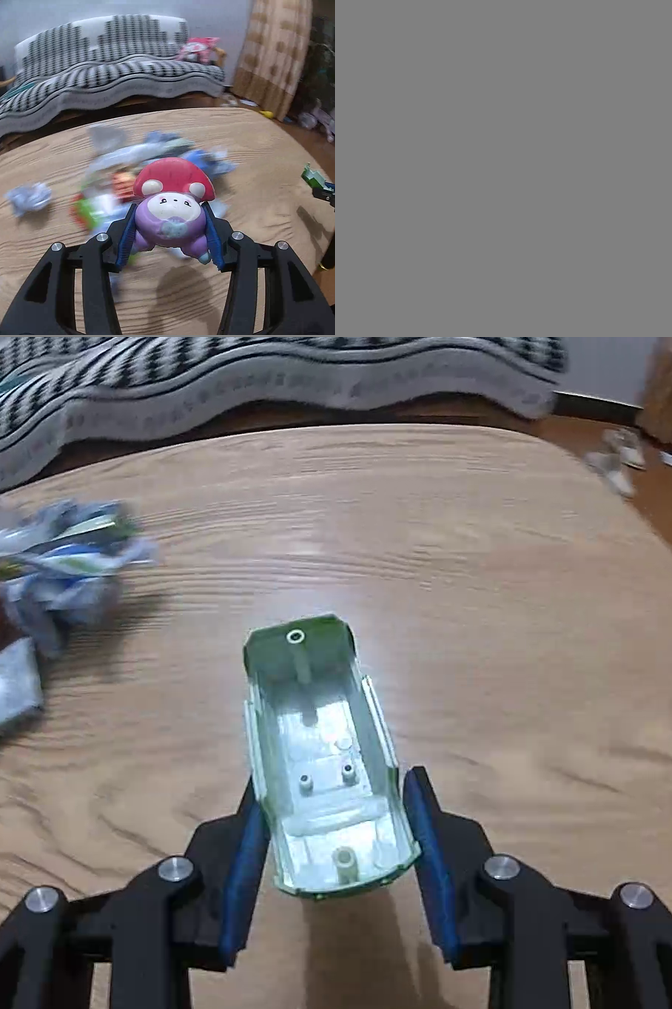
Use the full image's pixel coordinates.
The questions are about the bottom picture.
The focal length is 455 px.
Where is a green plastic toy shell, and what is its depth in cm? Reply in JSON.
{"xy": [319, 760], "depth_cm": 11.8}
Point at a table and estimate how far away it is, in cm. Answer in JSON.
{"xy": [485, 604], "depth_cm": 25.5}
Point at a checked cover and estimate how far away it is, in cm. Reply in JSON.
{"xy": [264, 338], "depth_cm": 70.3}
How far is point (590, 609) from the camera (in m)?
0.250
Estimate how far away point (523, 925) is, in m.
0.060
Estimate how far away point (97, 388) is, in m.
0.695
